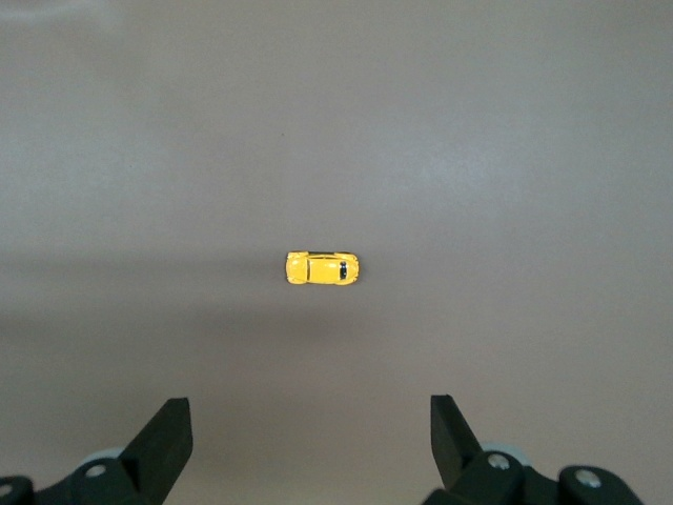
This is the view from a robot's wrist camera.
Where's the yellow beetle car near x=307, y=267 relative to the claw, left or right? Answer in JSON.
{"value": "left"}
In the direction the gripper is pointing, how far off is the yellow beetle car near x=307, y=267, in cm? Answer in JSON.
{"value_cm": 40.9}
